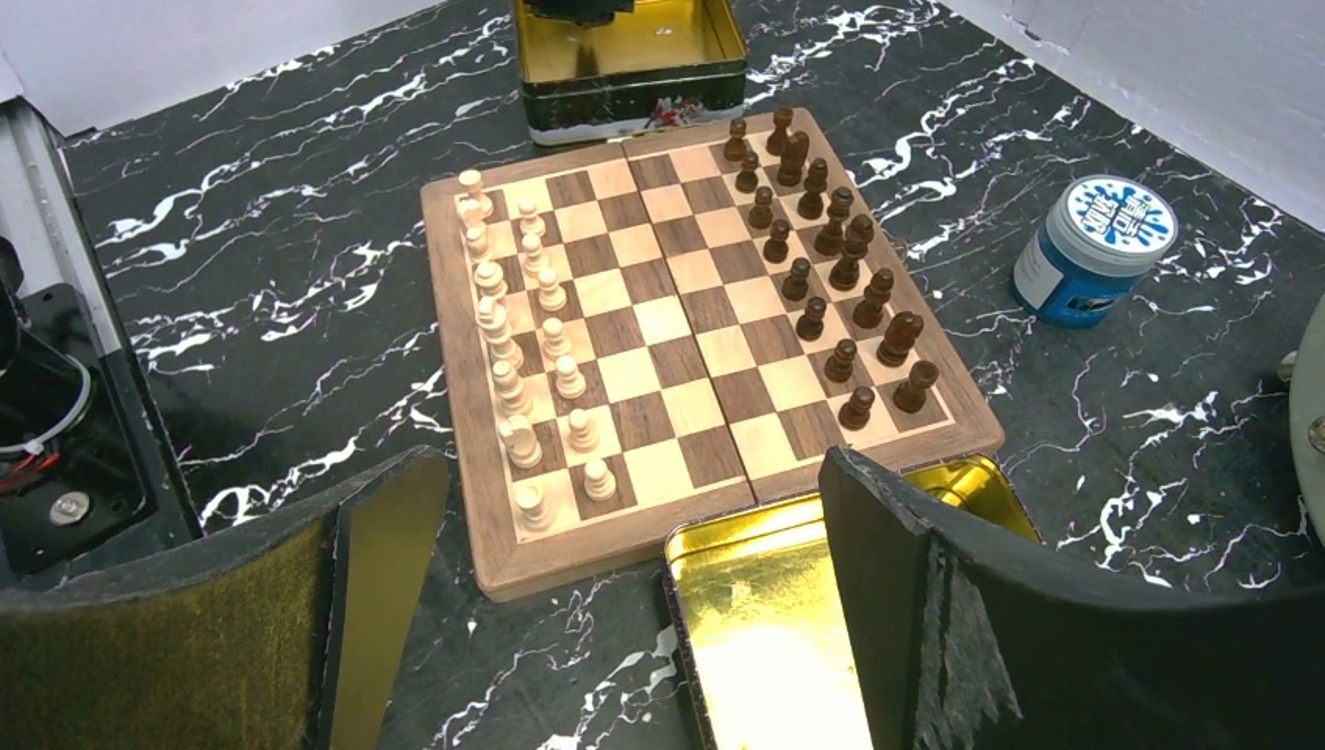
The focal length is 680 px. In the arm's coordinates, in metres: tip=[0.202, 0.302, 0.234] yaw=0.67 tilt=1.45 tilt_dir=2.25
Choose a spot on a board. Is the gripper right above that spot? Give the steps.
Board: pixel (710, 399)
Spot straight below the gripper: (657, 659)
Gap right in the image ≈ 0.030 m
Gap up in the image ≈ 0.130 m
Image right, in the arm's axes = (cos(yaw), sin(yaw)) = (cos(0.67), sin(0.67)) = (0.784, 0.621)
Image up, in the arm's axes = (-sin(yaw), cos(yaw)) = (-0.621, 0.784)
Move = gap right × image right + gap up × image up = 0.030 × (0.784, 0.621) + 0.130 × (-0.621, 0.784) = (-0.057, 0.121) m
Target = tip + move = (0.202, 0.302) + (-0.057, 0.121) = (0.145, 0.423) m
Distance to move = √((-0.057)² + 0.121²) = 0.134 m
Lined up (within 0.02 m)? 0.134 ≥ 0.02, so no
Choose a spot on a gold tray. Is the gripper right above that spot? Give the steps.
Gold tray: pixel (752, 585)
Spot straight below the gripper: (657, 659)
Gap right in the image ≈ 0.049 m
Gap up in the image ≈ 0.034 m
Image right, in the arm's axes = (cos(yaw), sin(yaw)) = (cos(0.67), sin(0.67)) = (0.784, 0.621)
Image up, in the arm's axes = (-sin(yaw), cos(yaw)) = (-0.621, 0.784)
Move = gap right × image right + gap up × image up = 0.049 × (0.784, 0.621) + 0.034 × (-0.621, 0.784) = (0.017, 0.057) m
Target = tip + move = (0.202, 0.302) + (0.017, 0.057) = (0.219, 0.359) m
Distance to move = √(0.017² + 0.057²) = 0.059 m
Lined up (within 0.02 m)? 0.059 ≥ 0.02, so no
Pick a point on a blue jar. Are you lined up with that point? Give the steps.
Blue jar: pixel (1107, 235)
Spot straight below the gripper: (657, 659)
Gap right in the image ≈ 0.256 m
Gap up in the image ≈ 0.208 m
Image right, in the arm's axes = (cos(yaw), sin(yaw)) = (cos(0.67), sin(0.67)) = (0.784, 0.621)
Image up, in the arm's axes = (-sin(yaw), cos(yaw)) = (-0.621, 0.784)
Move = gap right × image right + gap up × image up = 0.256 × (0.784, 0.621) + 0.208 × (-0.621, 0.784) = (0.072, 0.322) m
Target = tip + move = (0.202, 0.302) + (0.072, 0.322) = (0.274, 0.624) m
Distance to move = √(0.072² + 0.322²) = 0.330 m
Lined up (within 0.02 m)? 0.330 ≥ 0.02, so no
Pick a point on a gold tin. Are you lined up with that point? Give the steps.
Gold tin: pixel (641, 74)
Spot straight below the gripper: (657, 659)
Gap right in the image ≈ -0.008 m
Gap up in the image ≈ 0.379 m
Image right, in the arm's axes = (cos(yaw), sin(yaw)) = (cos(0.67), sin(0.67)) = (0.784, 0.621)
Image up, in the arm's axes = (-sin(yaw), cos(yaw)) = (-0.621, 0.784)
Move = gap right × image right + gap up × image up = -0.008 × (0.784, 0.621) + 0.379 × (-0.621, 0.784) = (-0.242, 0.292) m
Target = tip + move = (0.202, 0.302) + (-0.242, 0.292) = (-0.040, 0.594) m
Distance to move = √((-0.242)² + 0.292²) = 0.379 m
Lined up (within 0.02 m)? 0.379 ≥ 0.02, so no
